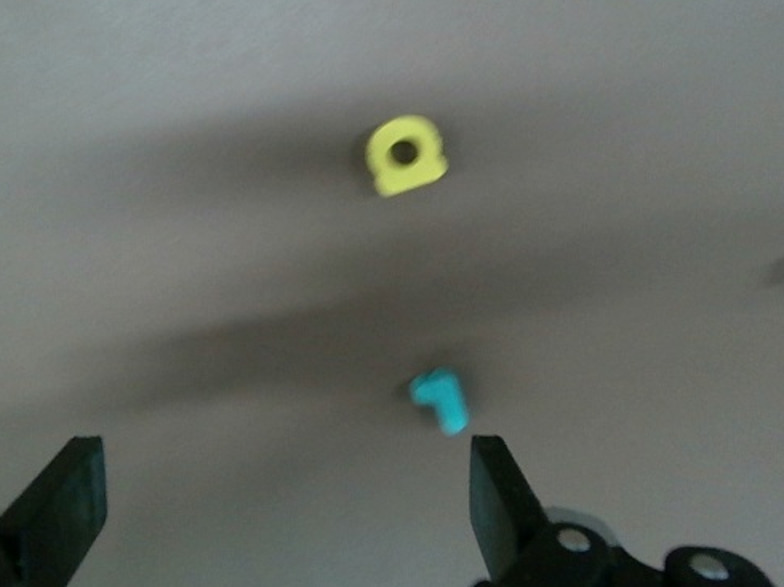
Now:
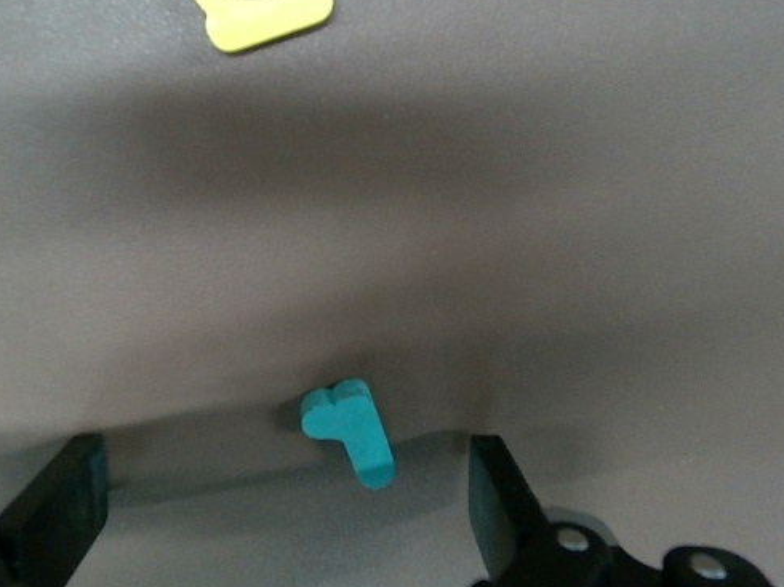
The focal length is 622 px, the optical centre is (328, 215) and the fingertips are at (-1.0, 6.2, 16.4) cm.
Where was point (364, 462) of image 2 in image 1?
[449, 418]
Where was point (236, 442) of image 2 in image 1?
[371, 405]
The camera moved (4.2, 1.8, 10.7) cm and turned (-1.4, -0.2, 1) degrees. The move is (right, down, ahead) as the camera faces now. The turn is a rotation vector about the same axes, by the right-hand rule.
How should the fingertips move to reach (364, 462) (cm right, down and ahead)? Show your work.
In image 1: (449, 418)
Lens distortion: small
Corrected for the turn = (449, 418) rotated by (1.4, 0.2, -1) degrees = (454, 399)
Shift in x = 454 − 364 = 90 px
Pixels from centre = 454 − 328 = 126 px
Depth = (focal length × move right − pixels from centre × move ahead) / shift = (622 × 4.2 − 126 × 10.7) / 90 = (2612.4 − 1348.2) / 90 = 1264.2 / 90 = 14.0 cm
Right of the camera = (x − centre x) × depth / focal length = (364 − 328) × 14.0 / 622 = 0.8 cm
Down from the camera = (y − centre y) × depth / focal length = (462 − 215) × 14.0 / 622 = 5.6 cm
From the fingertips = (right, down, depth) − fingertips = (0.8, 5.6, 14.0) − (-1.0, 6.2, 16.4) = (1.8, -0.6, -2.4) cm
Would the fingertips close on that exact spot? yes
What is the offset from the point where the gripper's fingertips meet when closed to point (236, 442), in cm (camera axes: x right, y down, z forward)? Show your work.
In image 1: (371, 405)
Lens distortion: small
Corrected for the turn = (371, 405) rotated by (1.4, 0.2, -1) degrees = (376, 388)
Shift in x = 376 − 236 = 140 px
Pixels from centre = 376 − 328 = 48 px
Depth = (focal length × move right − pixels from centre × move ahead) / shift = (622 × 4.2 − 48 × 10.7) / 140 = (2612.4 − 513.6) / 140 = 2098.8 / 140 = 15.0 cm
Right of the camera = (x − centre x) × depth / focal length = (236 − 328) × 15.0 / 622 = -2.2 cm
Down from the camera = (y − centre y) × depth / focal length = (442 − 215) × 15.0 / 622 = 5.5 cm
From the fingertips = (right, down, depth) − fingertips = (-2.2, 5.5, 15.0) − (-1.0, 6.2, 16.4) = (-1.2, -0.7, -1.4) cm
Would the fingertips close on that exact spot? yes
